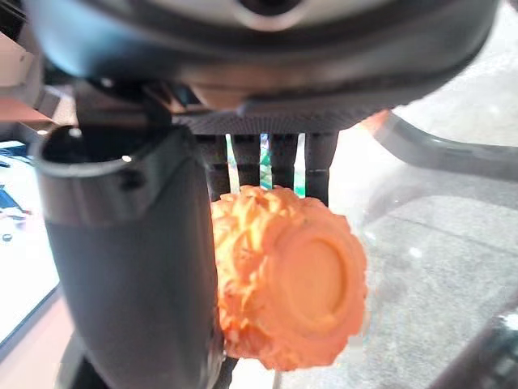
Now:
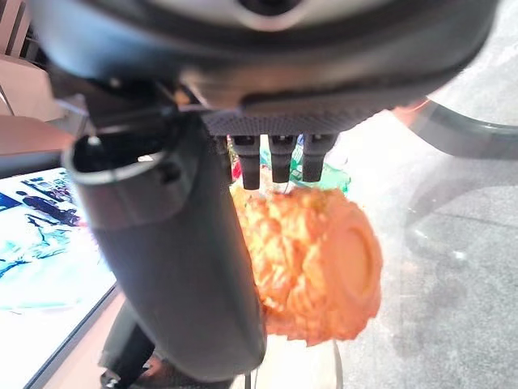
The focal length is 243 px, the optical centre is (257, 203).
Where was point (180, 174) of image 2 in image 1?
moved
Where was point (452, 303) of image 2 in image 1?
[395, 299]
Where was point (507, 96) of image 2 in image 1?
[459, 114]
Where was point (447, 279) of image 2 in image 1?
[393, 277]
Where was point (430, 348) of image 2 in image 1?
[373, 339]
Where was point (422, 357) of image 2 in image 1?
[366, 348]
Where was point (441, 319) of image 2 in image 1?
[384, 314]
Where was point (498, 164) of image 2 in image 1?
[445, 175]
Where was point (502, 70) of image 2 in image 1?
[458, 88]
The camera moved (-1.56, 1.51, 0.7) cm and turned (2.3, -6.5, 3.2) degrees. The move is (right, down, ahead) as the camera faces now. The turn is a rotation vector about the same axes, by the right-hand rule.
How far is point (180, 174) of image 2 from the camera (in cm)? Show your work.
In image 1: it moved, so can't triangulate
Estimated depth: about 5.2 cm
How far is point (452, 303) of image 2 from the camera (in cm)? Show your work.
In image 1: (395, 299)
Lens distortion: small
Corrected for the turn = (395, 299) rotated by (-2.3, 6.5, -3.2) degrees = (443, 309)
Parallax in x = 443 - 452 = -9 px, too small to triangulate
Estimated depth: about 49.7 cm
